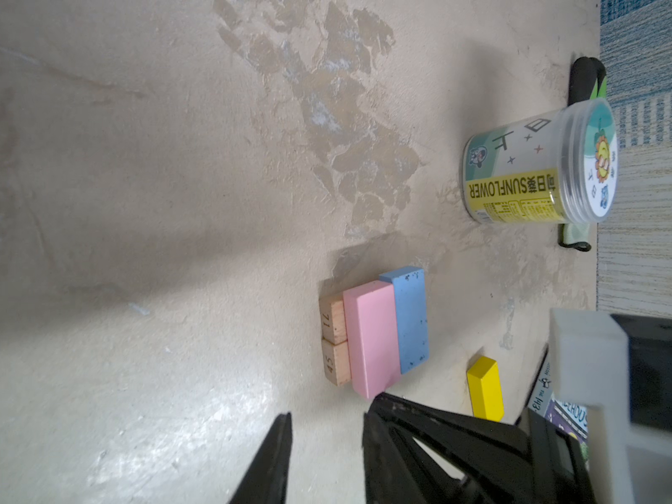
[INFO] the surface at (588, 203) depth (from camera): 200 mm
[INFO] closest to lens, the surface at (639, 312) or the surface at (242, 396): The surface at (242, 396)
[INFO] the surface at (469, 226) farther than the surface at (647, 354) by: 172 mm
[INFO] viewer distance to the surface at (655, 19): 437 mm
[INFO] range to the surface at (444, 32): 235 mm
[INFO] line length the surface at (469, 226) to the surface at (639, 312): 484 mm
